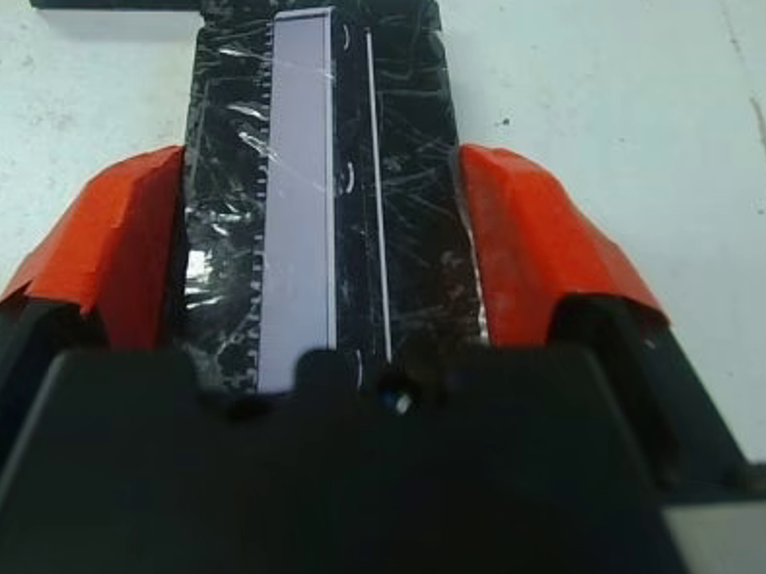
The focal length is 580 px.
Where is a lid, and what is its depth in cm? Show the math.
Position in the image: (319, 201)
Endpoints: (185, 179), (455, 179)
Size in pixels = 455 - 185 = 270 px
Physical size ≈ 5.3 cm
Distance from the camera = focal length · physical size / size in pixels = 580 · 5.3 / 270 = 11.4 cm
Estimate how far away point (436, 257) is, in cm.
10.6
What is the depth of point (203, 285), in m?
0.104
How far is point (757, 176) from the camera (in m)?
0.152
